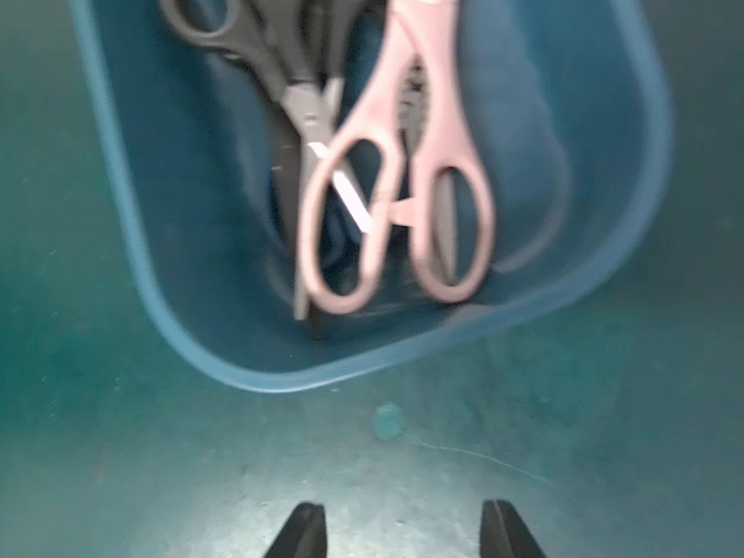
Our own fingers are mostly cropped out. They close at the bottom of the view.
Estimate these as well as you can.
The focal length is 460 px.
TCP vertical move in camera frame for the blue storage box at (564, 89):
up
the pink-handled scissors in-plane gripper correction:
0.4 inches right / 3.7 inches up
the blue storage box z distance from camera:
7.3 inches
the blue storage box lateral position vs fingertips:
2.7 inches right
